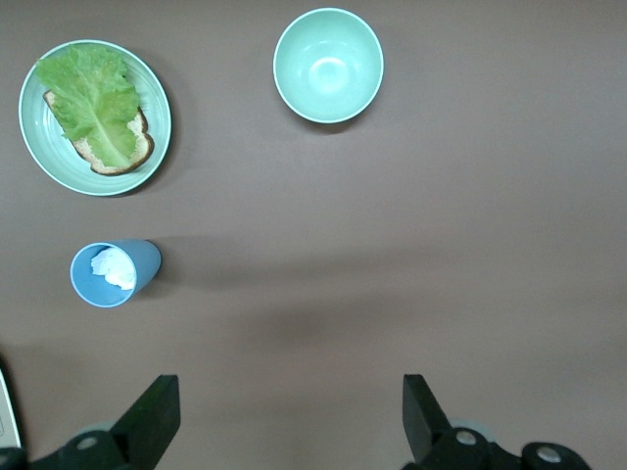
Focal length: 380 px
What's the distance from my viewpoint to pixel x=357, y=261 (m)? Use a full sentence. Pixel x=357, y=261 is at a depth of 0.555 m.
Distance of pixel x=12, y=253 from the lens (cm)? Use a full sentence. Pixel x=12, y=253 is at a depth of 55.1 cm.
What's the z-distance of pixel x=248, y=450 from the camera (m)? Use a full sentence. Seen from the camera, pixel x=248, y=450 lies at a depth of 0.601 m.
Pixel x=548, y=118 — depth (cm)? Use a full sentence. From where the picture was taken, pixel x=548, y=118 is about 52.6 cm away.
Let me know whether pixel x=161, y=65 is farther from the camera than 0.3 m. Yes
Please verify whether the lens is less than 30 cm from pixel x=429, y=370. No
